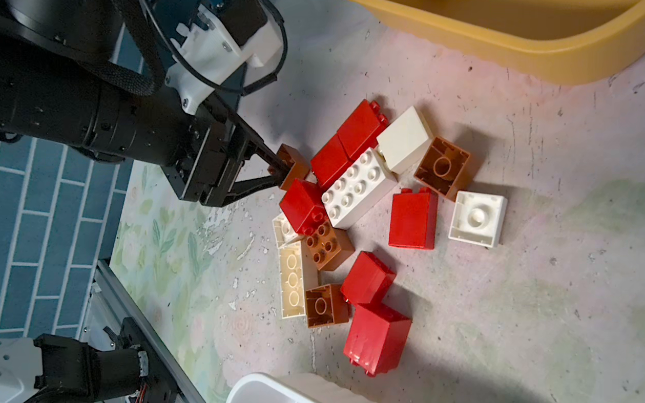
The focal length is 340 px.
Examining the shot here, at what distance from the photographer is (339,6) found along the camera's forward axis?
0.375 metres

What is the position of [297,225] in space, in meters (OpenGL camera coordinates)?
(-0.021, -0.022, -0.323)

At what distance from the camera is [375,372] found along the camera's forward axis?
0.236 m

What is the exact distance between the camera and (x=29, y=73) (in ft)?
0.702

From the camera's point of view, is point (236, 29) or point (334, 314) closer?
point (236, 29)

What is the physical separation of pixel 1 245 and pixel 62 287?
11.9cm

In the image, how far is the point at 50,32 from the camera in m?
0.199

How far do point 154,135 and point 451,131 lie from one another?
218 mm

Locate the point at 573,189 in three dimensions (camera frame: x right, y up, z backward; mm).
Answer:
(154, 7, -197)

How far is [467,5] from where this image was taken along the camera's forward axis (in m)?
0.268

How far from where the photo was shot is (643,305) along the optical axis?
16.3 centimetres

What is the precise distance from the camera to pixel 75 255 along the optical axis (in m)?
0.725

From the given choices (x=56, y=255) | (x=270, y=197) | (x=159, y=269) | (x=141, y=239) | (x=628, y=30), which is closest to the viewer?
(x=628, y=30)

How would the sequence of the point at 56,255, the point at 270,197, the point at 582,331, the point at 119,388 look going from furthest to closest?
the point at 56,255
the point at 119,388
the point at 270,197
the point at 582,331

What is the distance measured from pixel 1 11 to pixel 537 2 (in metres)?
0.302

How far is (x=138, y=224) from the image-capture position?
2.110 ft

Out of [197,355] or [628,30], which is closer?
[628,30]

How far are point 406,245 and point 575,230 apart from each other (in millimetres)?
109

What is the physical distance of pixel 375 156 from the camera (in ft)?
0.941

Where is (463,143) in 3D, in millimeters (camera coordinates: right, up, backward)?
(106, 40, -252)

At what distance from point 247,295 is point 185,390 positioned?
169mm

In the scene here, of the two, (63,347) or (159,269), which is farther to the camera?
(159,269)

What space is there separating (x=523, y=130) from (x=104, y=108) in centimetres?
27.1
